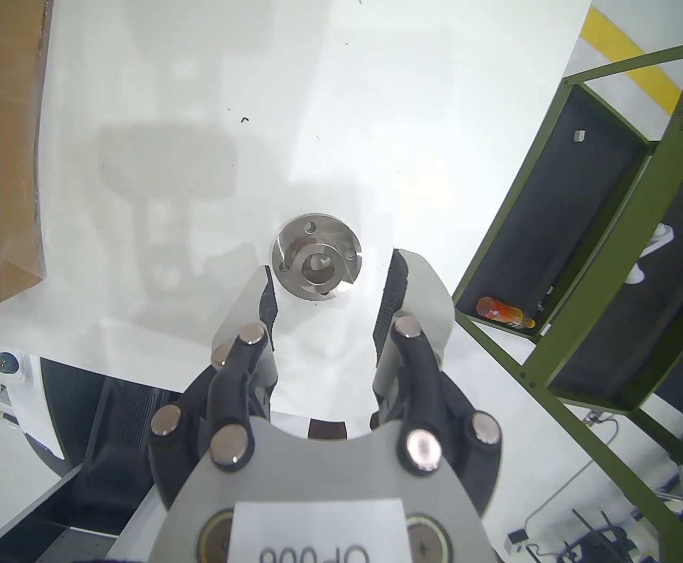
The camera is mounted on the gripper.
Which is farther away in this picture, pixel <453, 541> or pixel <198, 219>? pixel <198, 219>
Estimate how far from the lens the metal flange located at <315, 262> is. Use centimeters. 15.9 cm
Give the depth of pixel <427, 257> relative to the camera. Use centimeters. 17.2 cm
